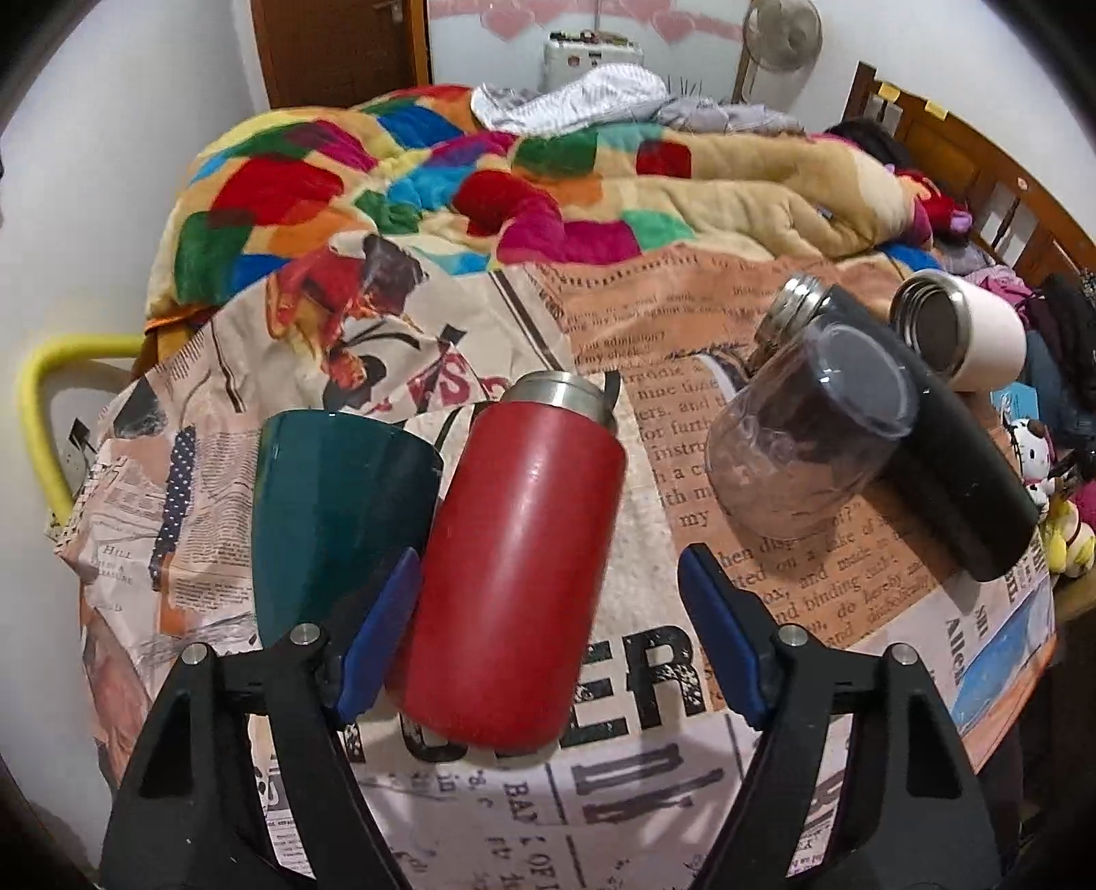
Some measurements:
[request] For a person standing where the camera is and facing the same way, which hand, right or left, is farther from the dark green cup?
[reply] Right
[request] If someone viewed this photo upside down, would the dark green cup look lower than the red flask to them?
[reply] Yes
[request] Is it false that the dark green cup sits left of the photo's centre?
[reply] No
